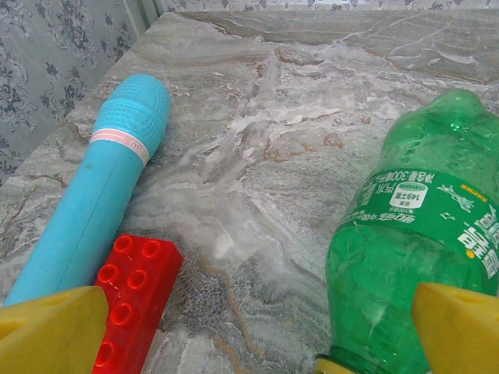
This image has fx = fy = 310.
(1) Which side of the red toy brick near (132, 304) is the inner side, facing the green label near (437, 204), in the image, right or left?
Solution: right
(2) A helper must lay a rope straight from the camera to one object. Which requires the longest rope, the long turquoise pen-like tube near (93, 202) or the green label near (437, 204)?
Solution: the long turquoise pen-like tube
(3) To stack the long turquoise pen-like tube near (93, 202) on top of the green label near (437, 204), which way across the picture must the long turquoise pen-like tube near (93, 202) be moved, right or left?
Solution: right
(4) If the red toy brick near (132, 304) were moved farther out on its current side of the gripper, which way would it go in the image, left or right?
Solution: left
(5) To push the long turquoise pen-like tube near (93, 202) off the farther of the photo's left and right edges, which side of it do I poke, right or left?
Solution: left
